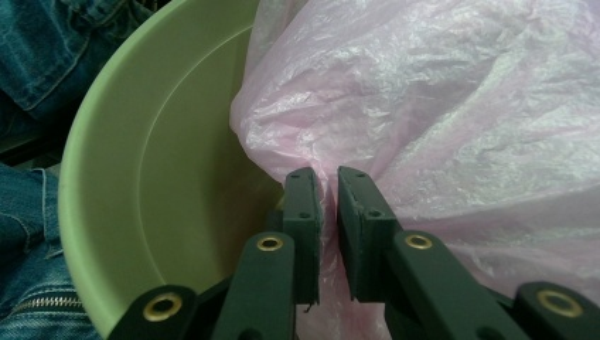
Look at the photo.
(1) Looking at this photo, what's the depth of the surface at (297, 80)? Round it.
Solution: approx. 15 centimetres
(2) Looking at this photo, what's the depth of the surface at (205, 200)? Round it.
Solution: approx. 18 centimetres
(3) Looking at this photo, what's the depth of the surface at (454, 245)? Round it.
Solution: approx. 12 centimetres
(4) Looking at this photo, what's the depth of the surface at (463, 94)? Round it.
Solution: approx. 15 centimetres
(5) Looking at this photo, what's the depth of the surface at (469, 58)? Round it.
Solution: approx. 15 centimetres
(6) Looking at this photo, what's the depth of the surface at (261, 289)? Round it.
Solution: approx. 6 centimetres
